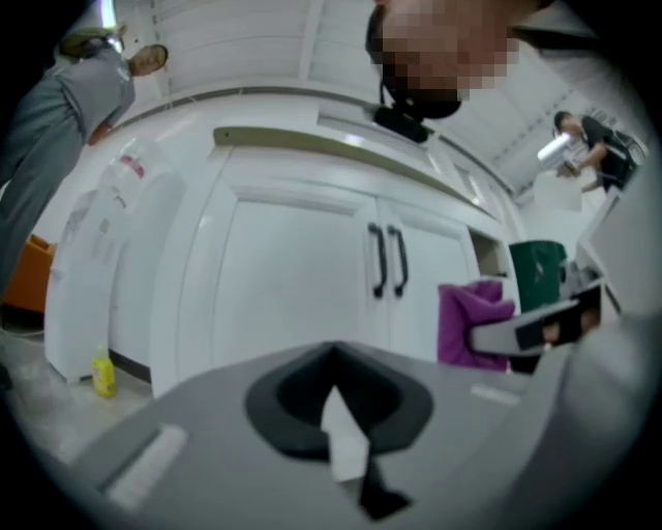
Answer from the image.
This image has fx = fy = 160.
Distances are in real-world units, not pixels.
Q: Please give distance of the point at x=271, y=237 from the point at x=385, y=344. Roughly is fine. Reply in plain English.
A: That's roughly 23 centimeters.
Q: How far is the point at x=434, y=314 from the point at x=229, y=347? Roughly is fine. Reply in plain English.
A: Around 33 centimeters, point to point.
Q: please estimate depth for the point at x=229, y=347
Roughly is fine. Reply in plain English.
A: Its depth is about 16 centimeters.
